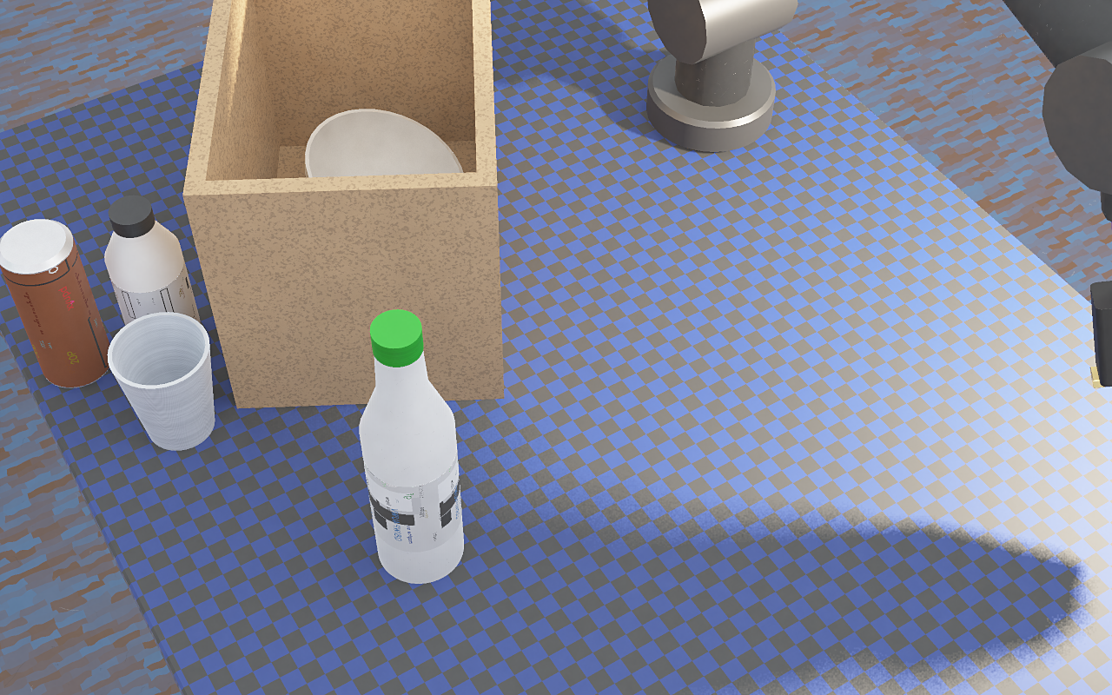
Operator: Depth to the can located at (55, 302), please. [m] Round it. Answer in JSON.
Robot: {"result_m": 1.05}
Operator: Quick one: depth of the bottle located at (146, 263) in m? Round it. Answer in JSON.
Robot: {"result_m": 1.06}
Operator: Find the depth of the spot at pixel (301, 67). [m] Round it. Answer in JSON.
Robot: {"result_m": 1.23}
Operator: From this vantage point, how far off is the cup located at (163, 361) in m? Round it. Answer in JSON.
Robot: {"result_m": 1.09}
